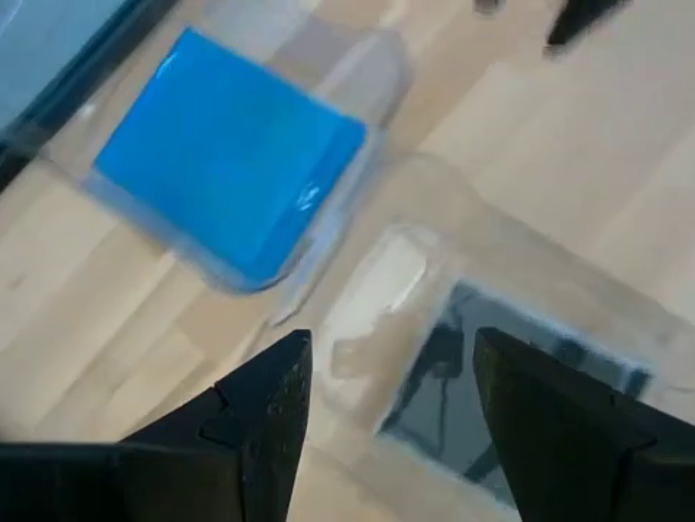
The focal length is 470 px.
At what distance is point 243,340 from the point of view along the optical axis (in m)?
0.34

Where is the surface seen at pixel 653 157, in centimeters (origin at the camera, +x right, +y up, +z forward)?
(22.1, 7.5, 34.1)

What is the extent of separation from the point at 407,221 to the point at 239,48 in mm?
196

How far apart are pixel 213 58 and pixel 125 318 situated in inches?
8.20

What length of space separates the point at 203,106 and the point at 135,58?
89 mm

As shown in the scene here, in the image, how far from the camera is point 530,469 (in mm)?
79

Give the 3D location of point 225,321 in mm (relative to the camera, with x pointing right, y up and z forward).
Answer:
(-91, -45, 345)

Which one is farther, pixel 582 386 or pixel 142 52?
pixel 142 52

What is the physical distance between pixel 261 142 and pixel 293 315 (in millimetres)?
129

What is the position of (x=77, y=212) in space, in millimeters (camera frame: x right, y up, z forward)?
(-215, 39, 366)

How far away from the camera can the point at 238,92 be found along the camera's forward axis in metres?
0.35

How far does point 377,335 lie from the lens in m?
0.34

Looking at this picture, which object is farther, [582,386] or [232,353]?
[232,353]

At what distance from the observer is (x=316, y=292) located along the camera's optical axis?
1.128ft

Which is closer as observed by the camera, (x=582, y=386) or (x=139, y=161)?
(x=582, y=386)

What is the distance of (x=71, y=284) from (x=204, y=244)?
0.11 meters

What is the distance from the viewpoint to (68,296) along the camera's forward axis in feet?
1.17

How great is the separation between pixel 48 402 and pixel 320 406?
0.680 feet

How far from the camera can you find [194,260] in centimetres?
35.2

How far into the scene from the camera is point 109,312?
35.2 centimetres

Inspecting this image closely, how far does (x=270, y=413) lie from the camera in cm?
7.0
